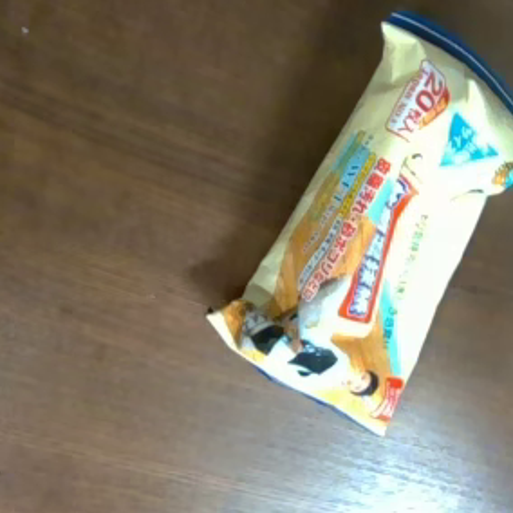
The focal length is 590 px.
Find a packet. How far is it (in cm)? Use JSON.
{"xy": [331, 313], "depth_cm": 29.5}
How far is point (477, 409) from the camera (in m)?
0.385
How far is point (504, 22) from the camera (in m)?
0.346
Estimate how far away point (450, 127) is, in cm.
30.5
